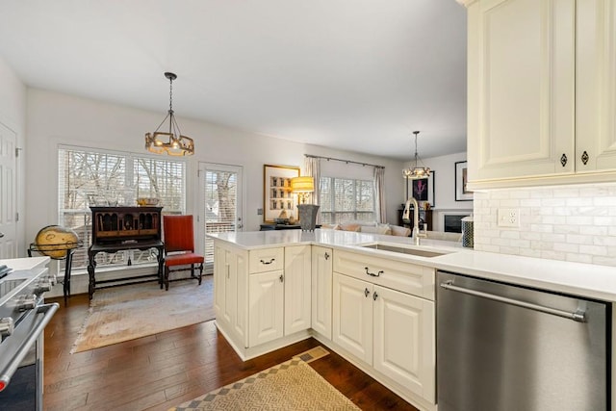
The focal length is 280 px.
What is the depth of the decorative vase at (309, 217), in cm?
296.5
